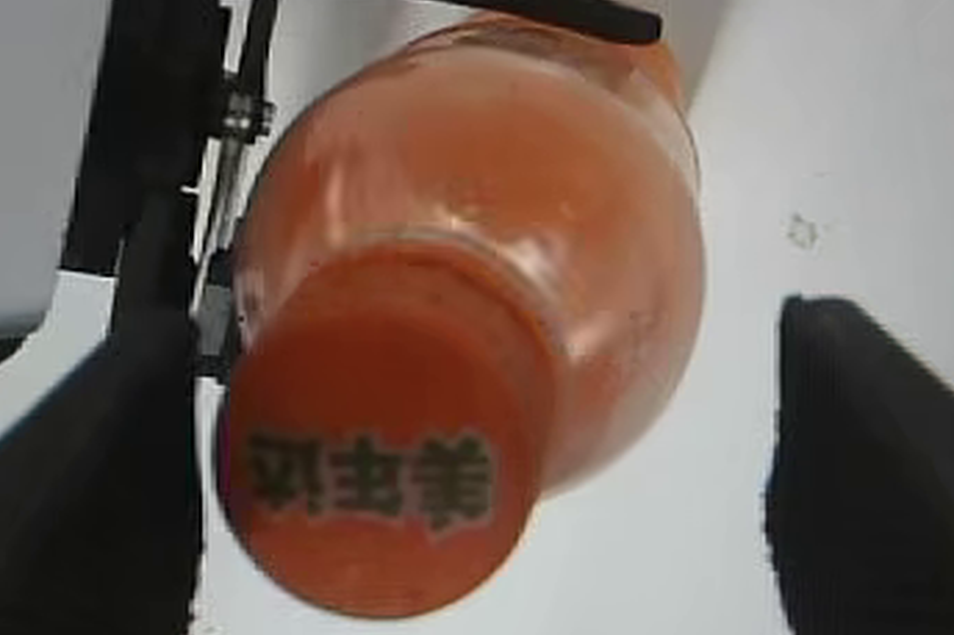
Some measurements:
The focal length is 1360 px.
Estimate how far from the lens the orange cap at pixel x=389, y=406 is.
11.6 centimeters.
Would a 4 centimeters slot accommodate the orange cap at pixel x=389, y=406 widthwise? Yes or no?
Yes.
